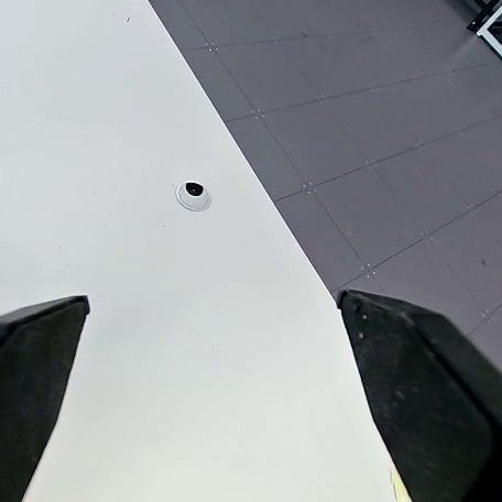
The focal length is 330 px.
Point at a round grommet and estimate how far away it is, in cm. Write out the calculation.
Position in the image: (193, 196)
Endpoints: (176, 196), (210, 196)
Size in the image = 210 - 176 = 34 px
Real size ≈ 5.4 cm
Depth = focal length * real size / size in the image = 330 * 5.4 / 34 = 52.4 cm
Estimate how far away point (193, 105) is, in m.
0.591
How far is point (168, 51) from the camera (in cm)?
62.6
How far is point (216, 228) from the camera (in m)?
0.508
